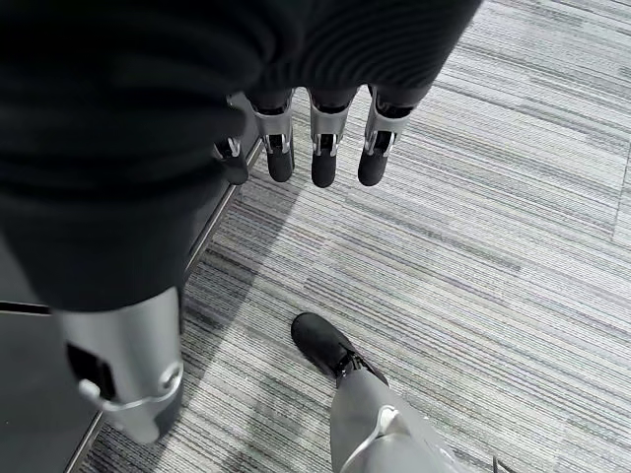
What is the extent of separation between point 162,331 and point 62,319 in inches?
0.81

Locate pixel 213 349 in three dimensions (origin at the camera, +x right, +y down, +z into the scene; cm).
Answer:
(-16.0, 17.9, 56.4)

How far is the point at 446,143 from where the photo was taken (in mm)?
664

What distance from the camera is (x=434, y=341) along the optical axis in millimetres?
548

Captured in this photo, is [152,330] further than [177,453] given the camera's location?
No

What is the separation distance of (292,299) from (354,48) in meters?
0.537

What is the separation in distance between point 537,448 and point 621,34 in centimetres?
96.0

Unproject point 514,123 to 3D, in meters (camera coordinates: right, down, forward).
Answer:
(0.455, -0.273, 0.669)

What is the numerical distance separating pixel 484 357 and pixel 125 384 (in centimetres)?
60.0

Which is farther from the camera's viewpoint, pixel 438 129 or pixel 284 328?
pixel 438 129

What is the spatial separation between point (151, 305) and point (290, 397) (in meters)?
0.521

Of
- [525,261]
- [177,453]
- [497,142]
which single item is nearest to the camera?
[177,453]

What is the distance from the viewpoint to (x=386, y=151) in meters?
0.150

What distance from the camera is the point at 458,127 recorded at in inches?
26.56

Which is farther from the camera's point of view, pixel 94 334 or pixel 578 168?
pixel 578 168

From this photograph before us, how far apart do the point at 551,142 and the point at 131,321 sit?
84.1cm

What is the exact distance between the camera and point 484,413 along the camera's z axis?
20.13 inches

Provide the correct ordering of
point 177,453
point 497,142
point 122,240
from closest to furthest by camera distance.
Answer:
point 122,240
point 177,453
point 497,142

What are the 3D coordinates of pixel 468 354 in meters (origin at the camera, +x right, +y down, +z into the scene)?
(0.289, 0.179, 0.539)

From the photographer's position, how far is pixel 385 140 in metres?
0.142

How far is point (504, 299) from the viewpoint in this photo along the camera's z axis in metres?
0.562

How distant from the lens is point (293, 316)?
57.4cm

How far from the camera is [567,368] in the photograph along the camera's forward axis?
1.716 ft
